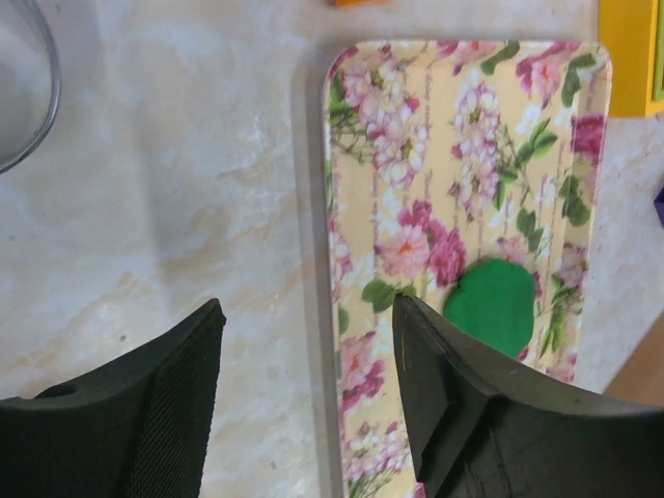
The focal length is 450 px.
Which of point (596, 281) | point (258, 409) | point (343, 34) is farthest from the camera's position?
point (596, 281)

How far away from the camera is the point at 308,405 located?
0.24 m

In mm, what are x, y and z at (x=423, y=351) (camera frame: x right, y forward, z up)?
(23, 112, -25)

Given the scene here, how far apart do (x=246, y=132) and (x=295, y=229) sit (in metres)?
0.05

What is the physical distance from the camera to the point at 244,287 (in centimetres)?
20.6

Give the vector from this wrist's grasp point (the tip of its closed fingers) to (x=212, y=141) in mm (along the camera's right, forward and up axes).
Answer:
(-44, 34, 64)

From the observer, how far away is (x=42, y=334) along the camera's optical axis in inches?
6.53

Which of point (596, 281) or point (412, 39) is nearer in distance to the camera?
point (412, 39)

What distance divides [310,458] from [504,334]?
0.504 feet

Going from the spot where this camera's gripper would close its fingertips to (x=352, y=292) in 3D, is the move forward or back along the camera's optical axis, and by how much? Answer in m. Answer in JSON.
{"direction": "forward", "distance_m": 0.087}

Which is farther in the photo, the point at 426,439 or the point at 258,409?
the point at 258,409

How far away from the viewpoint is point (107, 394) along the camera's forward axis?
0.07 metres

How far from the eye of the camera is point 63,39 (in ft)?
0.49

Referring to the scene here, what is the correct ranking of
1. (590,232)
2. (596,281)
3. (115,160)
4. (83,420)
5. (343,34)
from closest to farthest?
(83,420), (115,160), (343,34), (590,232), (596,281)

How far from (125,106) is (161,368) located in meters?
0.12

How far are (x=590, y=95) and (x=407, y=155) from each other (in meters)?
0.15

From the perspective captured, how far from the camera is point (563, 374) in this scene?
35.8 centimetres

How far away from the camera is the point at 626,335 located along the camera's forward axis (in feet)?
1.40

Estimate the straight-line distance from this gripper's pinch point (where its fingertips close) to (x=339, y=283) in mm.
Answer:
82

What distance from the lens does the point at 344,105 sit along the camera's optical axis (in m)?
0.21

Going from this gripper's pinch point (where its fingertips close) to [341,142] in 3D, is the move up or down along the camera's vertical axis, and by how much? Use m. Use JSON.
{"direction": "up", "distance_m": 0.070}

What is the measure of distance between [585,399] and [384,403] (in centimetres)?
20.4

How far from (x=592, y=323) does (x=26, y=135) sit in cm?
41.8

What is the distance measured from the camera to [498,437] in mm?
68

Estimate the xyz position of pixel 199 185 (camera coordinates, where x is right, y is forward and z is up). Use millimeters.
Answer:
(-55, 184, 26)

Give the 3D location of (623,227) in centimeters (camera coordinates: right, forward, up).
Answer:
(23.9, 37.5, 1.7)
